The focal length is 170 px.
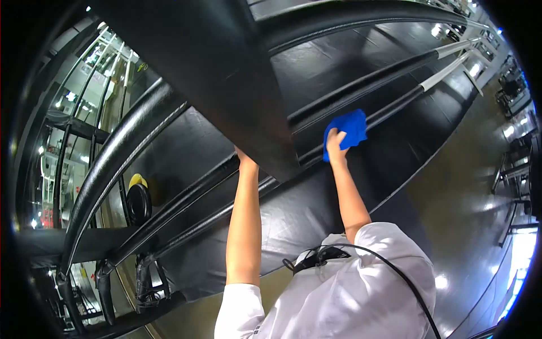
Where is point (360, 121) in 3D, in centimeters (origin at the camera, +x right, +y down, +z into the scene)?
(26.2, -18.0, 48.7)

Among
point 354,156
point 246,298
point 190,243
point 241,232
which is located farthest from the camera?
point 354,156

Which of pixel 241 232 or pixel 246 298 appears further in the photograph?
pixel 241 232

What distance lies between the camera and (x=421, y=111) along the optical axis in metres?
1.064

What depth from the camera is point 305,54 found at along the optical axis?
1.298 metres

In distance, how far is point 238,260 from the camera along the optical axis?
0.344 m

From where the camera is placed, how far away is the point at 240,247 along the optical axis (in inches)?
14.02

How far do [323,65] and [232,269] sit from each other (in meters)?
1.506

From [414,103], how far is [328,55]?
2.917ft

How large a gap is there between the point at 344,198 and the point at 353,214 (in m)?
0.060

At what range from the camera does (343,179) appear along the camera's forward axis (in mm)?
515

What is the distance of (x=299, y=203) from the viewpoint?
3.717ft

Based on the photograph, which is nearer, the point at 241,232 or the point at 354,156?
the point at 241,232

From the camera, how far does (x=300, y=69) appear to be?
1257mm

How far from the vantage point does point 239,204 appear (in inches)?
15.09

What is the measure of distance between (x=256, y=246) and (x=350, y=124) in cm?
43.7

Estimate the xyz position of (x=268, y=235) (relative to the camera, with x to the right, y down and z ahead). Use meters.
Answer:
(-0.068, 0.375, 1.099)

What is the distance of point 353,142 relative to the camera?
1.660 feet

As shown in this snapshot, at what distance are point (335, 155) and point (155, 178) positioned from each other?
158.8 cm

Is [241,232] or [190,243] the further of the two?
[190,243]

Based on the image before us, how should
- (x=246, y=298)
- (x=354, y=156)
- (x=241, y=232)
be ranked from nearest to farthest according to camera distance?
1. (x=246, y=298)
2. (x=241, y=232)
3. (x=354, y=156)

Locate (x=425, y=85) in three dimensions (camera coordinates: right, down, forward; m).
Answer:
(0.900, -0.566, 0.650)

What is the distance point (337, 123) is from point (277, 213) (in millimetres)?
757
